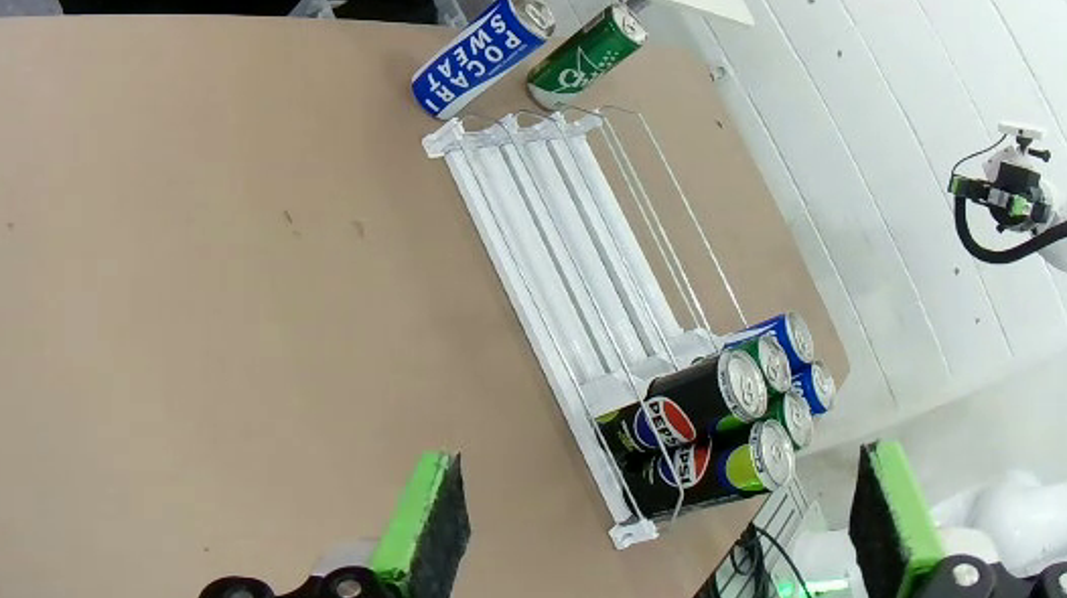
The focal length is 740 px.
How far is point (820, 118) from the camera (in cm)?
198.0
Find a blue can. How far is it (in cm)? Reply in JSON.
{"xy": [518, 23], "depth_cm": 55.1}
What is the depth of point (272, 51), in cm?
52.1
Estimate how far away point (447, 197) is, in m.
0.597
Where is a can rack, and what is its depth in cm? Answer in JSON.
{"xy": [562, 246], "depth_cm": 67.0}
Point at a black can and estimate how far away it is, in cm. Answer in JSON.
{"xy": [743, 465], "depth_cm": 50.8}
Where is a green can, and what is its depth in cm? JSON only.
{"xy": [613, 35], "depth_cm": 68.3}
